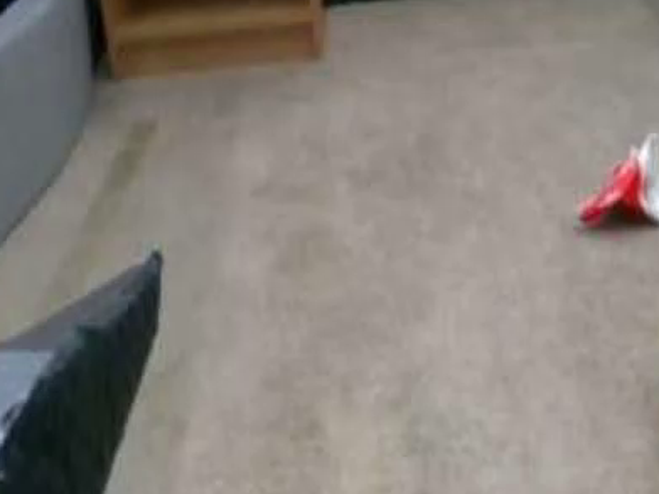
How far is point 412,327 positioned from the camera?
871 mm

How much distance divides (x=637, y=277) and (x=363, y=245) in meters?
0.329

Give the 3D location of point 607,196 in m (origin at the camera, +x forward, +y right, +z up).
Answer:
(0.960, 0.334, 0.045)

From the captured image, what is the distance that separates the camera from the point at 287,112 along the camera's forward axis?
4.597 ft

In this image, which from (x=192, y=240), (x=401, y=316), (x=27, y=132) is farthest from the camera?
(x=27, y=132)

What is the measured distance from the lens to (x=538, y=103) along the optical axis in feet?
4.325

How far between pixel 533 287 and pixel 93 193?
25.73 inches

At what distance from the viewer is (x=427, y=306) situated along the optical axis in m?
0.897

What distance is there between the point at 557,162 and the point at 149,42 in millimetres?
826

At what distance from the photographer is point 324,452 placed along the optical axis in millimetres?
735

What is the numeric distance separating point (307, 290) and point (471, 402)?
25.4 cm

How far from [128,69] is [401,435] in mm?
1057

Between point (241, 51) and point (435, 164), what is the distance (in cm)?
56.8

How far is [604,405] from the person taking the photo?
73.5 centimetres

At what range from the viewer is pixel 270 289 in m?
0.967

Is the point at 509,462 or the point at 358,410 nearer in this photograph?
the point at 509,462

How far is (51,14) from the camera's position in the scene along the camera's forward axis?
130.2 cm

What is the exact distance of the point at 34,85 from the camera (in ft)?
3.994

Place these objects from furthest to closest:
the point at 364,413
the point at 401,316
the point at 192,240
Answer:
the point at 192,240 > the point at 401,316 > the point at 364,413

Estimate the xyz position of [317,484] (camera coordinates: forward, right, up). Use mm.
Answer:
(702, -8, -153)

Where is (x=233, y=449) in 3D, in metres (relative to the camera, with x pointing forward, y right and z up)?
(0.752, -0.085, -0.138)

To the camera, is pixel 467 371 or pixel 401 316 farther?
pixel 401 316

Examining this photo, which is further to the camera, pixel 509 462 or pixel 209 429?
pixel 209 429
